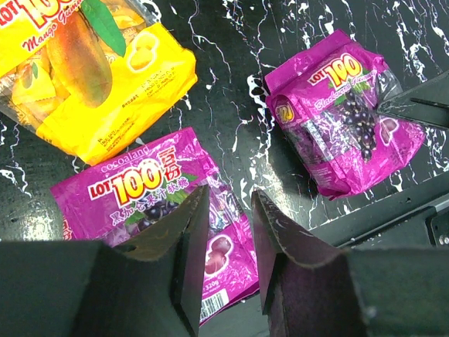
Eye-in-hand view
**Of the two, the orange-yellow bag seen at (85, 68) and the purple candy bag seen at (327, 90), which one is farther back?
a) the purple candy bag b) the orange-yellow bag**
a) the purple candy bag

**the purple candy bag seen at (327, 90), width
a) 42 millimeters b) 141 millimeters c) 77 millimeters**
b) 141 millimeters

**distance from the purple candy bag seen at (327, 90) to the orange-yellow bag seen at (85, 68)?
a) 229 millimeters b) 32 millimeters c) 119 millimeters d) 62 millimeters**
a) 229 millimeters

